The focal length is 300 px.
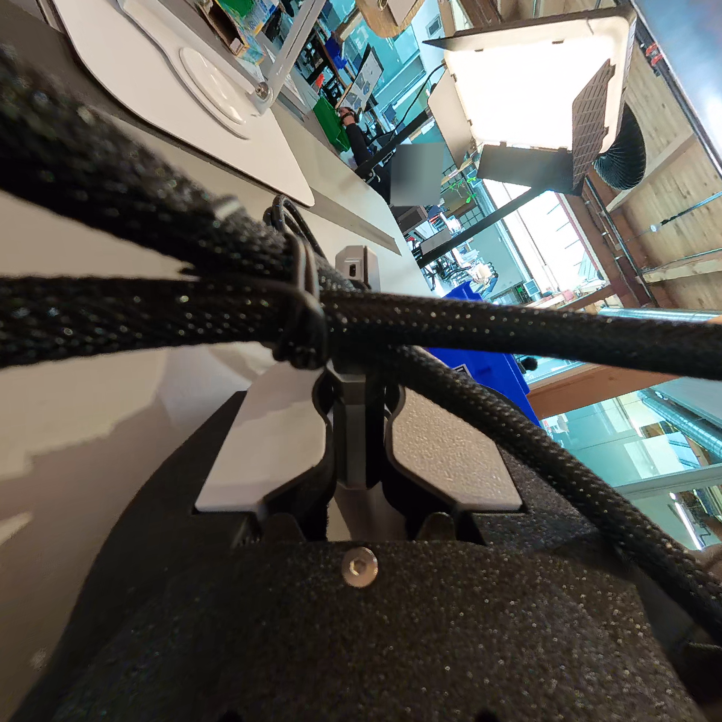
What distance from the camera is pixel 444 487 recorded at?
6.6 cm

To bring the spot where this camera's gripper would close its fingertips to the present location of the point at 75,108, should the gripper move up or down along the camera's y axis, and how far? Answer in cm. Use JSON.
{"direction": "up", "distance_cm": 2.2}

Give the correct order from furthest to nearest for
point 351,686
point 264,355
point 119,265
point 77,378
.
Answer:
point 264,355, point 119,265, point 77,378, point 351,686

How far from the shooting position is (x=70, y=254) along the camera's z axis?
12.6cm

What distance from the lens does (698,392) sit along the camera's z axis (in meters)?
3.377

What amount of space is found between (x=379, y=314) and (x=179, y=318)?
35mm

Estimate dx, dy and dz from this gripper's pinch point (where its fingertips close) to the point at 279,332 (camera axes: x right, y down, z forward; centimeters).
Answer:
(-1.4, 0.4, -8.8)

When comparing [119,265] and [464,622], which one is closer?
[464,622]

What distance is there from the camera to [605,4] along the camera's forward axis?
317.3 centimetres

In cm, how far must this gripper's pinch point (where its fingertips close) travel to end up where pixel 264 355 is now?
7.9

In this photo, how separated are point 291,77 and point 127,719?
113.16 inches

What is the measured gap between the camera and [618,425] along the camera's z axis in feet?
13.939

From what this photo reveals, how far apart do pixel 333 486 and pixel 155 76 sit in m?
0.306

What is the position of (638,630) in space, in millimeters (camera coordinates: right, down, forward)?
(42, 41, 46)

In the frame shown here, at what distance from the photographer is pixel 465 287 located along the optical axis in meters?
0.548

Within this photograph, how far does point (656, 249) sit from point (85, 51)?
6424 mm

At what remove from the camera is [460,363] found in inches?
18.36

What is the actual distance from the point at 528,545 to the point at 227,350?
0.531 ft

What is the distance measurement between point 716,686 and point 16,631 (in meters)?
0.444

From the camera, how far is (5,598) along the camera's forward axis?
7.9cm

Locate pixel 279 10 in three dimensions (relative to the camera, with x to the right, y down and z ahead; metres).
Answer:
(-0.878, -3.799, 3.282)

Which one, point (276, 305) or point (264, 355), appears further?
point (264, 355)

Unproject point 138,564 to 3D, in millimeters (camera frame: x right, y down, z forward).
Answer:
(-39, 36, 54)

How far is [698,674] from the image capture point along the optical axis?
0.245 meters

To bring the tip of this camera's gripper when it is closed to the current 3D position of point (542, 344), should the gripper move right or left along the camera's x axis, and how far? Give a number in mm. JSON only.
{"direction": "right", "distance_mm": 34}

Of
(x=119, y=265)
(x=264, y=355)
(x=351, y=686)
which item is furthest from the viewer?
(x=264, y=355)
